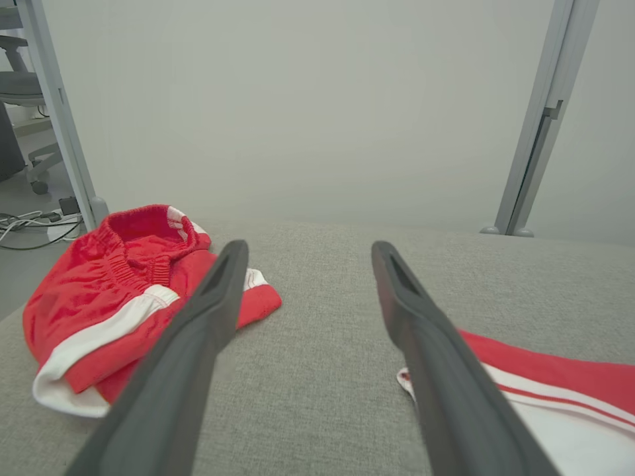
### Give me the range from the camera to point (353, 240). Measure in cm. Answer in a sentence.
Seen from the camera, point (353, 240) lies at a depth of 39.6 centimeters.

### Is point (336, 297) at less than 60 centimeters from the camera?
yep

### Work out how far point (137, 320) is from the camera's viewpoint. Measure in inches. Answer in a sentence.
Point (137, 320) has a depth from the camera of 8.2 inches.

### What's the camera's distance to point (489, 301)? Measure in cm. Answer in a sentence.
Point (489, 301) is at a depth of 28.4 centimeters.

